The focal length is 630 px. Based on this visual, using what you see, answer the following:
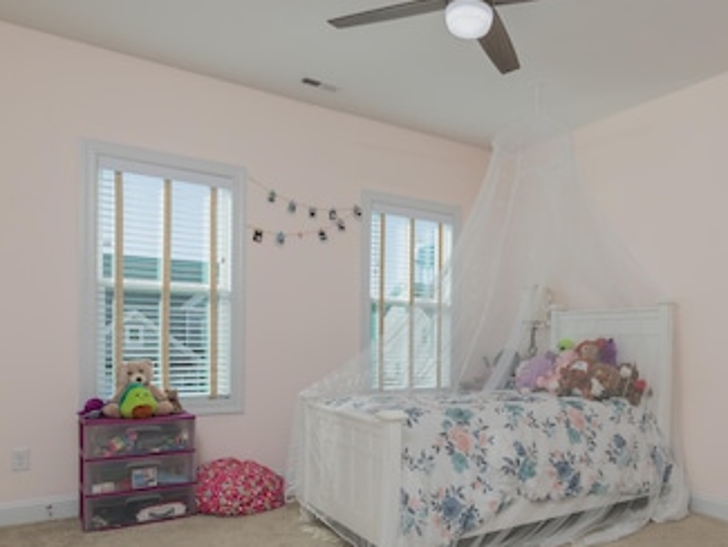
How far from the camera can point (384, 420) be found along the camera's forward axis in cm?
252

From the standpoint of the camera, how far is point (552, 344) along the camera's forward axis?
404cm

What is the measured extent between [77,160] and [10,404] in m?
1.33

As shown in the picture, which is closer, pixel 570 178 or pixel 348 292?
pixel 570 178

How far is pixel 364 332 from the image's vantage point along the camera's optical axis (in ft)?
14.5

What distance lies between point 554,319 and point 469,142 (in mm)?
1648

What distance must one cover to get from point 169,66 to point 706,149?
3.16 meters

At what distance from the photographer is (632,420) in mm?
3127

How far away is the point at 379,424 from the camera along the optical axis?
2592mm

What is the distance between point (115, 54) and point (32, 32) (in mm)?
371

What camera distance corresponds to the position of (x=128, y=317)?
3.87 m

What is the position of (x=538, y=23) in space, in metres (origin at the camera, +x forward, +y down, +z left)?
(3.08, -1.19, -0.86)

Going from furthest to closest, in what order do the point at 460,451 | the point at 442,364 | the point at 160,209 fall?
1. the point at 160,209
2. the point at 442,364
3. the point at 460,451

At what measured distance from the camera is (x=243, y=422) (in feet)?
13.2

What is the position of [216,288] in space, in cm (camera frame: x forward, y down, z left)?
(408, 11, 86)

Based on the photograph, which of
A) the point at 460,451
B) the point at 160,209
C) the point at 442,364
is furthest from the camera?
the point at 160,209

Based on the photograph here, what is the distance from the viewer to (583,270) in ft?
12.2

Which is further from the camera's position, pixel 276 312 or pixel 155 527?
pixel 276 312

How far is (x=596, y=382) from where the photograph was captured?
3290 mm

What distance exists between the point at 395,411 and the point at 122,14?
2.36 metres

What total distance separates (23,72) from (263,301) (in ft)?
5.42

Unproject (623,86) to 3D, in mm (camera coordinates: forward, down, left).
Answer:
(3716, -1121, -1581)

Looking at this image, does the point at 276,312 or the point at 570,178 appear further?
the point at 276,312
